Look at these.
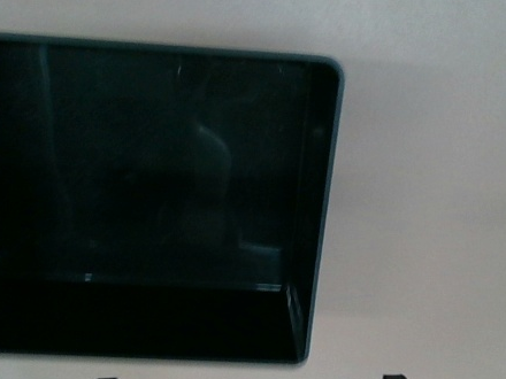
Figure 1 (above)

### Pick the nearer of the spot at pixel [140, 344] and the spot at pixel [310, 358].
spot at pixel [140, 344]

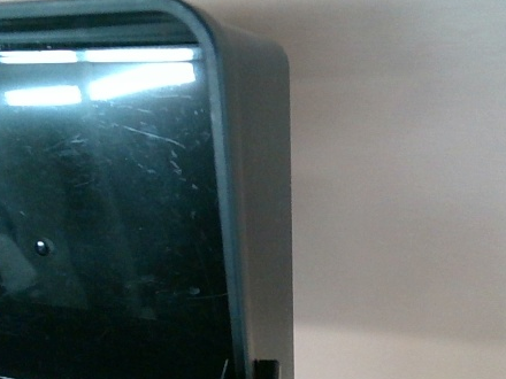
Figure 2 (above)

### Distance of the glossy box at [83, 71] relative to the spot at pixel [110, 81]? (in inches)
0.5

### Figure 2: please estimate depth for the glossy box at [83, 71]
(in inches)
8.2

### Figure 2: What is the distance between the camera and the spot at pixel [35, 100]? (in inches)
8.6

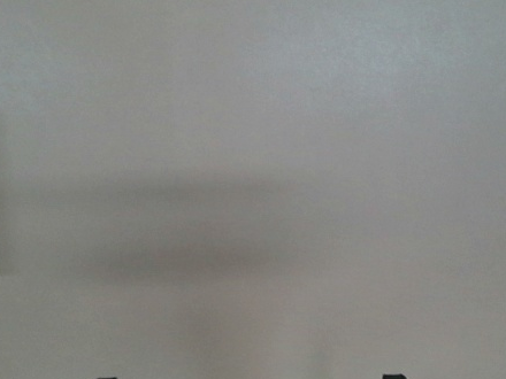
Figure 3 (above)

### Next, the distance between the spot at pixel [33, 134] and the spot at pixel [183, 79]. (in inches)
9.0

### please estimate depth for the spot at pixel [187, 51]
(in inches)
24.0

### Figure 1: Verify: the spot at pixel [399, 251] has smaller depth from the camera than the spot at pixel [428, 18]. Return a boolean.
False

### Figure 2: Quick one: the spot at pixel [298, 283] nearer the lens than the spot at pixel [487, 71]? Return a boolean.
False

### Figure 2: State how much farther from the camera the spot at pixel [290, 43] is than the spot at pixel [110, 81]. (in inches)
3.4

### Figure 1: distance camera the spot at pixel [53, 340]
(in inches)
13.8

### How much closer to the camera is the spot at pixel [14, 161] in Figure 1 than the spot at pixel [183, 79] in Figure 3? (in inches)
8.9

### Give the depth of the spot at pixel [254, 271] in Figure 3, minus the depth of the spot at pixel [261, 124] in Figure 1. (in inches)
11.1

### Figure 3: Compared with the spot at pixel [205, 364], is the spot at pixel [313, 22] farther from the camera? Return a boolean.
False

